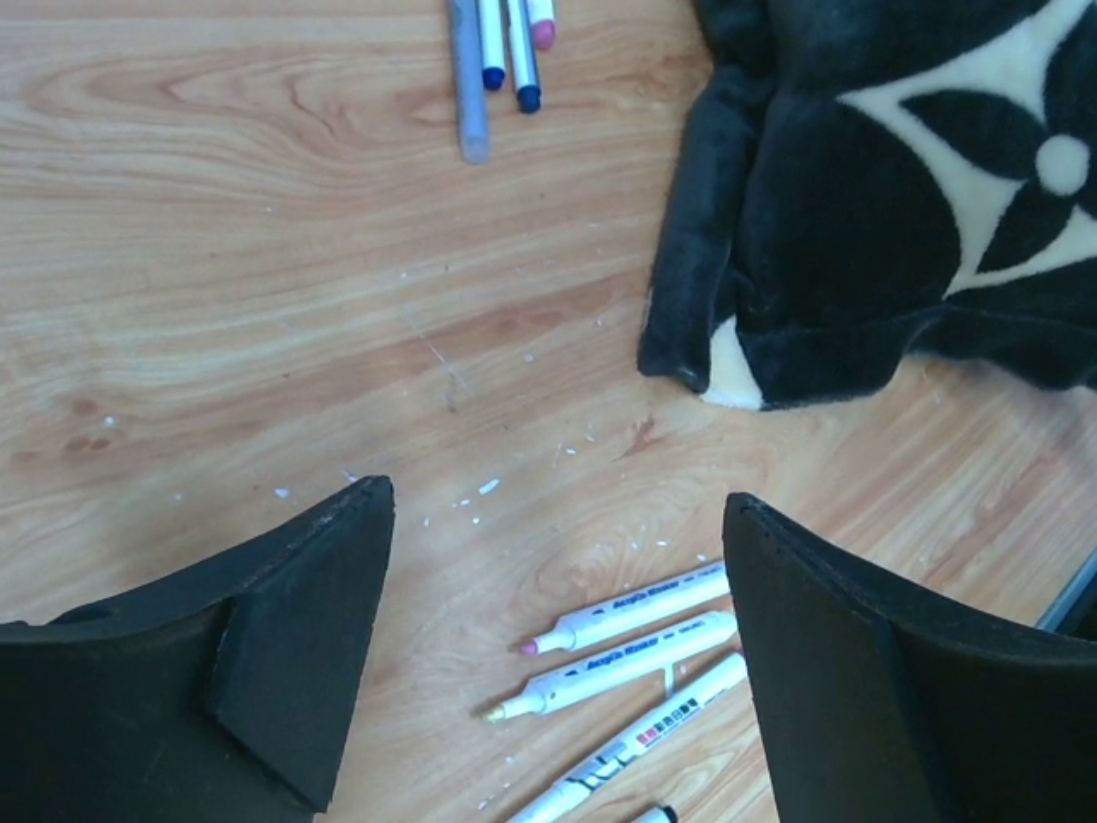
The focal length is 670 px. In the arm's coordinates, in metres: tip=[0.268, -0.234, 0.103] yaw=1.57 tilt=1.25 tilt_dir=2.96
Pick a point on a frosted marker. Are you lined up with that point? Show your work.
Frosted marker: at (585, 626)
Spot straight below the gripper: (428, 547)
Offset right in the image ~ 0.058 m
Offset up in the image ~ -0.024 m
Image right, in the arm's axes = (cos(yaw), sin(yaw)) = (cos(1.57), sin(1.57)) = (0.001, 1.000)
Image up, in the arm's axes = (-sin(yaw), cos(yaw)) = (-1.000, 0.001)
Move = offset right * image right + offset up * image up = 0.058 * (0.001, 1.000) + (-0.024) * (-1.000, 0.001) = (0.024, 0.058) m
Goal = tip + move = (0.268, -0.234) + (0.024, 0.058) = (0.292, -0.176) m
Length of the move = sqrt(0.024**2 + 0.058**2) = 0.063 m
Lined up (within 0.02 m)? 0.063 >= 0.02, so no
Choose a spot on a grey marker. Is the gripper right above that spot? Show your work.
Grey marker: at (473, 136)
Spot straight below the gripper: (428, 547)
Offset right in the image ~ -0.001 m
Offset up in the image ~ 0.158 m
Image right, in the arm's axes = (cos(yaw), sin(yaw)) = (cos(1.57), sin(1.57)) = (0.001, 1.000)
Image up, in the arm's axes = (-sin(yaw), cos(yaw)) = (-1.000, 0.001)
Move = offset right * image right + offset up * image up = -0.001 * (0.001, 1.000) + 0.158 * (-1.000, 0.001) = (-0.158, -0.001) m
Goal = tip + move = (0.268, -0.234) + (-0.158, -0.001) = (0.110, -0.235) m
Length of the move = sqrt((-0.158)**2 + (-0.001)**2) = 0.158 m
Lined up (within 0.02 m)? 0.158 >= 0.02, so no
